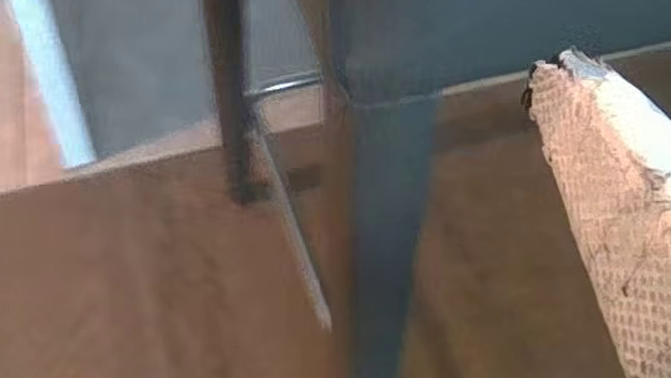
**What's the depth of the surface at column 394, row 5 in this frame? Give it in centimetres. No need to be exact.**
29 centimetres

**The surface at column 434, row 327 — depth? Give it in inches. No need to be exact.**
35 inches

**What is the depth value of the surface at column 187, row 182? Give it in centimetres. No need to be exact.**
102 centimetres

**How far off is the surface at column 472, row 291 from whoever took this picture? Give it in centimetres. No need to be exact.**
92 centimetres

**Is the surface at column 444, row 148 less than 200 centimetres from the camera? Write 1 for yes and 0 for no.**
1

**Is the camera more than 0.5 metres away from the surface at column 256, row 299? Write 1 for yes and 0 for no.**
1

